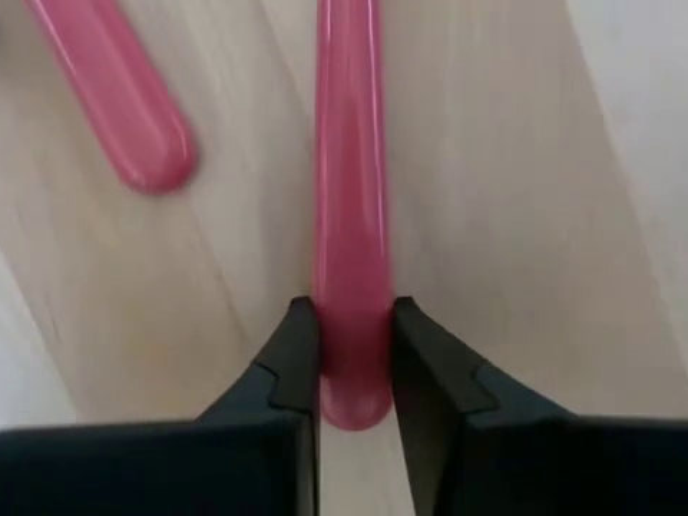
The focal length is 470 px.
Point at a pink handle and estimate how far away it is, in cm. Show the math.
Position in the image: (138, 121)
Edge pixels: (83, 103), (151, 66)
Span in the image = sqrt((151 - 83)**2 + (103 - 66)**2) = 77 px
Physical span ~ 1.3 cm
Distance = focal length * physical span / span in the image = 470 * 1.3 / 77 = 7.9 cm
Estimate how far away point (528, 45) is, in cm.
7.9
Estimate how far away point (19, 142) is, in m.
0.085
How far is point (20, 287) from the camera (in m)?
0.091
